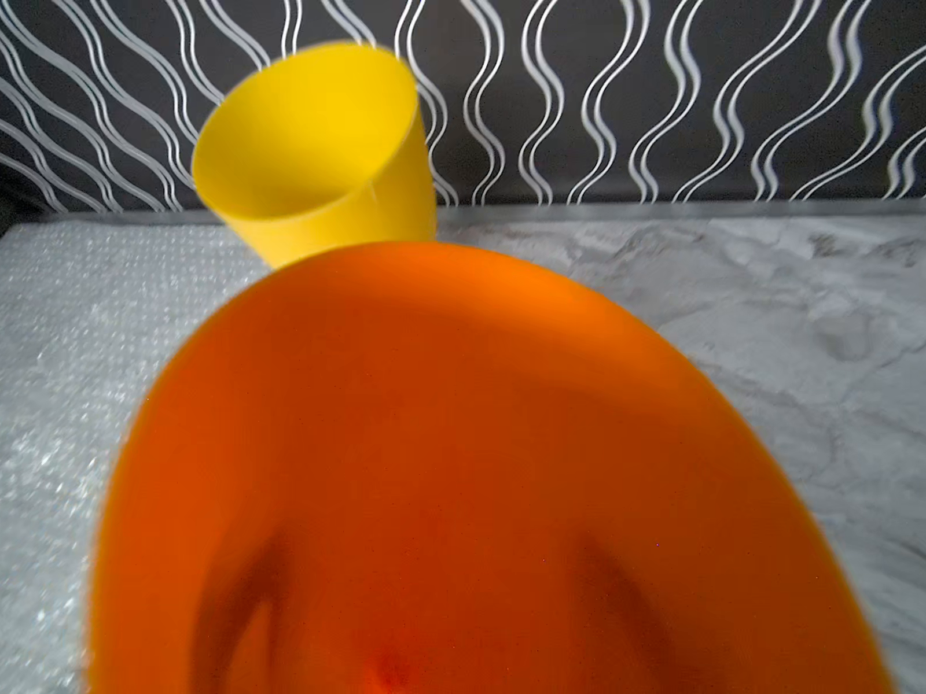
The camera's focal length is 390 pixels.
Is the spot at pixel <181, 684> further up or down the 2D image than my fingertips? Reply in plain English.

In the 2D image, the spot at pixel <181, 684> appears further down.

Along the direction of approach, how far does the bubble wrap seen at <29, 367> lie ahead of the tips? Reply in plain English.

The forward offset of the bubble wrap seen at <29, 367> from the gripper's fingertips along the approach axis is 0.216 meters.

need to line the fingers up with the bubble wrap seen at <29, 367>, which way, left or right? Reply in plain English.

To center on the bubble wrap seen at <29, 367>, the arm must translate left.

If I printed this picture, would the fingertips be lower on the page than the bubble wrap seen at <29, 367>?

Yes.

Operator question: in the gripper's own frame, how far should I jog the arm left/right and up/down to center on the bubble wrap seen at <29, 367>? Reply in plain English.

The sideways and vertical offset from the gripper's axis to the bubble wrap seen at <29, 367> is 0.349 meters left and 0.074 meters down.

